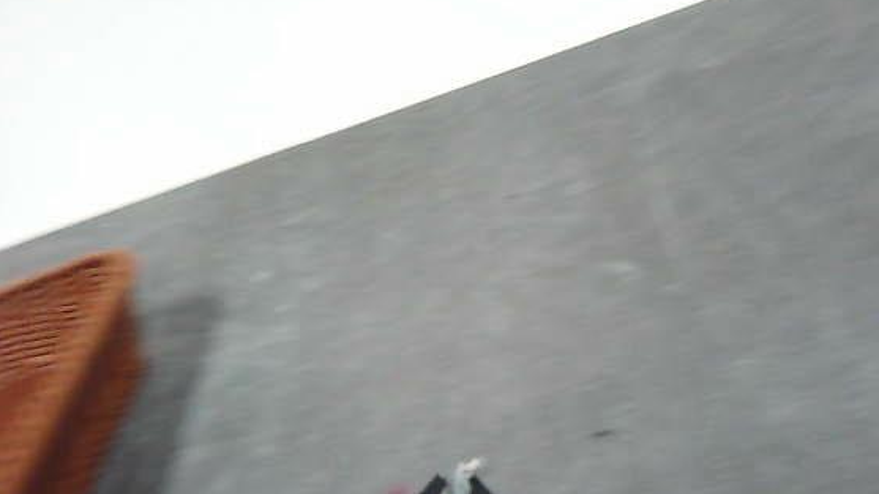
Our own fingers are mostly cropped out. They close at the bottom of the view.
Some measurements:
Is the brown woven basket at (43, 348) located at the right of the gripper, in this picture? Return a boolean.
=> false
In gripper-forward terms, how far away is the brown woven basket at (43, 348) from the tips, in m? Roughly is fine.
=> about 0.31 m
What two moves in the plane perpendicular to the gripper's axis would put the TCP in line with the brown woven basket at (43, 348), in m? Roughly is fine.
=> 0.26 m left, then 0.09 m down
